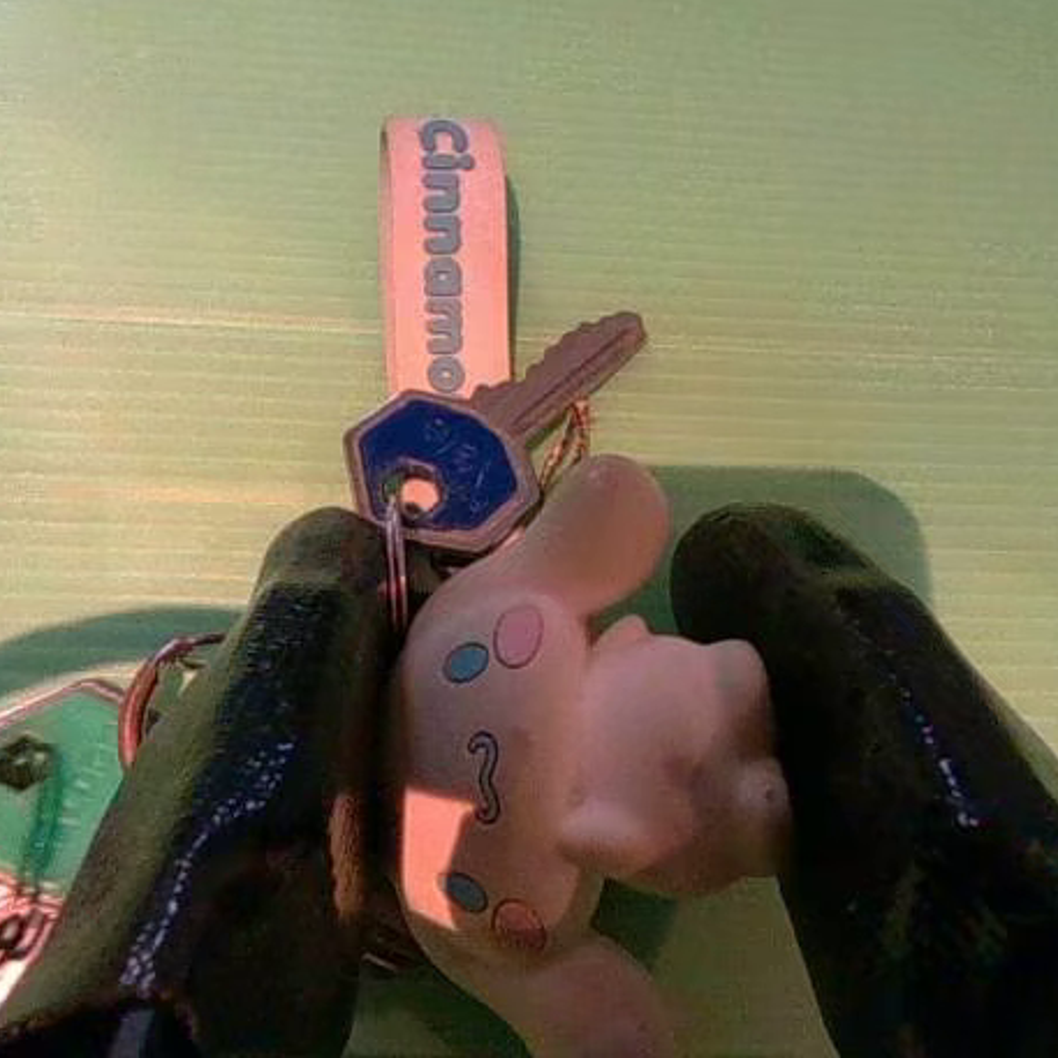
Grasp planning: width of the pink strap (inches)?
0.6 inches.
How far is the pink cartoon-figure key charm from me, looking through this camera (inches)?
3.0 inches.
Sanity check: how long is the pink strap really (inches)?
1.4 inches.
